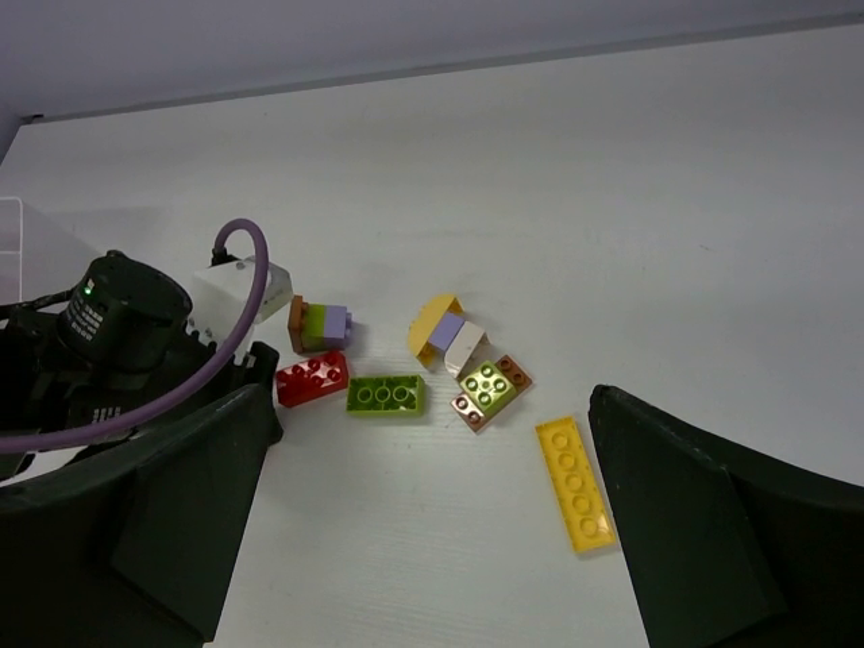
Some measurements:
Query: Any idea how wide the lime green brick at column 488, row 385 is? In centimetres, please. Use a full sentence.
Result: The lime green brick at column 488, row 385 is roughly 3.2 centimeters across.
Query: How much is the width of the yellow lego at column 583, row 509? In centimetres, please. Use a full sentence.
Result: Edge to edge, the yellow lego at column 583, row 509 spans 2.9 centimeters.
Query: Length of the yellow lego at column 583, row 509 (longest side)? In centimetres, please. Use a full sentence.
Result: The span of the yellow lego at column 583, row 509 along its longest direction is 9.3 centimeters.
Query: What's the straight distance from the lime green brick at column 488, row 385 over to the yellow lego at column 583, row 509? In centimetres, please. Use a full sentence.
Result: Measured point to point, the lime green brick at column 488, row 385 and the yellow lego at column 583, row 509 are 11.4 centimeters apart.
